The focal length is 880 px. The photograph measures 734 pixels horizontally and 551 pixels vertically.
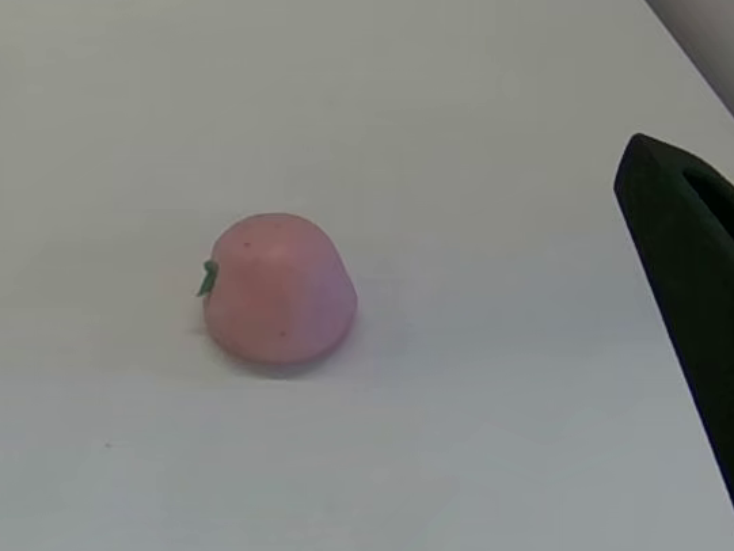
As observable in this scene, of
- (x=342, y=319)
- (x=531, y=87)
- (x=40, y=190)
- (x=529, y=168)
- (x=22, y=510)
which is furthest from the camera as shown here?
(x=531, y=87)

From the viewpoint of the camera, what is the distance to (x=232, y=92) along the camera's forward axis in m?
0.477

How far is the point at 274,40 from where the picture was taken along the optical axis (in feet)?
1.726

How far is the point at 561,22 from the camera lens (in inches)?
22.50

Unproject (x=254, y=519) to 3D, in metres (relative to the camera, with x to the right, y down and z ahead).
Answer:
(-0.037, 0.078, 0.287)

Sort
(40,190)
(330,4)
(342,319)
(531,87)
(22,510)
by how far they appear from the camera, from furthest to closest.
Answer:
(330,4) > (531,87) > (40,190) > (342,319) > (22,510)

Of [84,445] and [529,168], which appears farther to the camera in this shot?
[529,168]

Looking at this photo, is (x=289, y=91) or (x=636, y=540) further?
(x=289, y=91)

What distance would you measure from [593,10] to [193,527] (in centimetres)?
44.4

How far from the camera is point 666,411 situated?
1.123ft

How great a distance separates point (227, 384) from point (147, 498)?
55 mm

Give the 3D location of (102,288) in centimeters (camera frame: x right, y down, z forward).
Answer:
(-11.1, 0.6, 35.5)

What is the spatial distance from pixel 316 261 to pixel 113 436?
0.313 feet

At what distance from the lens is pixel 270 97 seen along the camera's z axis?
0.478m

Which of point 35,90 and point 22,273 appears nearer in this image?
point 22,273

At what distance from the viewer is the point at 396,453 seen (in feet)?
1.027

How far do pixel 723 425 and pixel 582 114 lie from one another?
0.403 m

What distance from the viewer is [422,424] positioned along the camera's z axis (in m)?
0.324

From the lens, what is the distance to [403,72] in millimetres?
510

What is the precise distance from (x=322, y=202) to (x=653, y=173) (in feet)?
0.969

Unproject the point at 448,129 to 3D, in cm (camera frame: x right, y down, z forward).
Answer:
(4.0, -7.7, 46.9)

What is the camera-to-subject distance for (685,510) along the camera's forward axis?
0.312 m

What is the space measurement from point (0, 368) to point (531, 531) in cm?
19.5
